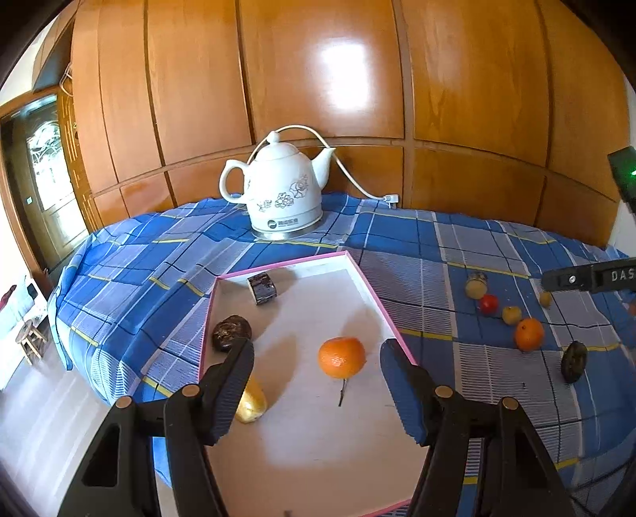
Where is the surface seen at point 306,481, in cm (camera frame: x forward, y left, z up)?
(13.7, 0.7, -15.4)

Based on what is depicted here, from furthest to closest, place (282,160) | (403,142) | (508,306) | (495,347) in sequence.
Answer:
(403,142), (282,160), (508,306), (495,347)

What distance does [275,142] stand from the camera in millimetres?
395

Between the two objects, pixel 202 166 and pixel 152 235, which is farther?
pixel 202 166

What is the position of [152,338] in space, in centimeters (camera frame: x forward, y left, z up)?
(25.3, 20.8, -7.8)

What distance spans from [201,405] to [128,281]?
48.8cm

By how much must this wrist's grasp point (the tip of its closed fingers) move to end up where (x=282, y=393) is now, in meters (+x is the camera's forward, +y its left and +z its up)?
(0.074, 0.030, -0.071)

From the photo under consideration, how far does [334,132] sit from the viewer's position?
0.49 m

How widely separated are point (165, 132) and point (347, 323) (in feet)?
2.61

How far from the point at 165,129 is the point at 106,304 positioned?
1.902ft

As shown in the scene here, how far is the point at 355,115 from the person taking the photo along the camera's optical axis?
1.480 ft

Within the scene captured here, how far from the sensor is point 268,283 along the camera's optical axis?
0.946ft

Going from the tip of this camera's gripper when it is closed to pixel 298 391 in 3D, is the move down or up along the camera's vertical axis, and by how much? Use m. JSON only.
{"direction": "down", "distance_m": 0.069}

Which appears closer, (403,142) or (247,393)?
(247,393)

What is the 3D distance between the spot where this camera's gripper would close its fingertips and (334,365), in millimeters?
75

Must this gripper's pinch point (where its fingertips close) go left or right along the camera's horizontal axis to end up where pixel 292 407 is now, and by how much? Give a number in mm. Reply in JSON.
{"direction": "left", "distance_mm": 20}

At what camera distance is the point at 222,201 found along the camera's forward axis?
669mm

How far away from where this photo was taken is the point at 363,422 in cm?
17.4

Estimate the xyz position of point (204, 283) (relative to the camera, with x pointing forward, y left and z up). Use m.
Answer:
(0.356, 0.174, -0.010)

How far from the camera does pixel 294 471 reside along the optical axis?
0.473ft

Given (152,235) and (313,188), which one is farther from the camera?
(152,235)

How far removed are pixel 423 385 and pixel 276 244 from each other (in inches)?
15.17

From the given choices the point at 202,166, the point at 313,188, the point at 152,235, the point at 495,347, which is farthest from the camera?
the point at 202,166

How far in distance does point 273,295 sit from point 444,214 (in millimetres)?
423

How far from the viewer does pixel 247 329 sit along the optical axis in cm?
24.7

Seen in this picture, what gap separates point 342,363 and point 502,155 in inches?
22.54

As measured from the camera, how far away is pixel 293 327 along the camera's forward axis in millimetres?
270
